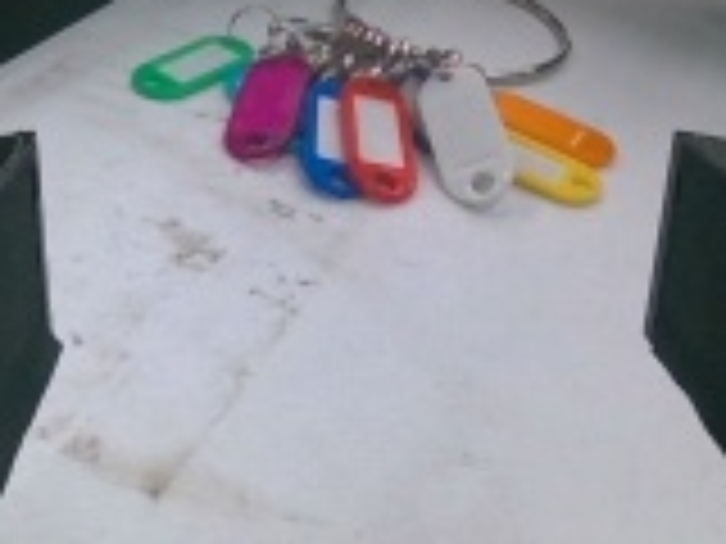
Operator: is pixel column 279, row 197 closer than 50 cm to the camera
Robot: yes
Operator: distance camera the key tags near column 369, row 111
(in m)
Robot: 0.295 m
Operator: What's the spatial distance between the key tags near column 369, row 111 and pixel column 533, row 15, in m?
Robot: 0.132 m
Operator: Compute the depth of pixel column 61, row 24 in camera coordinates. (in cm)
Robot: 32.8 cm
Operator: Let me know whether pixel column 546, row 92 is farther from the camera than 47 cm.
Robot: no
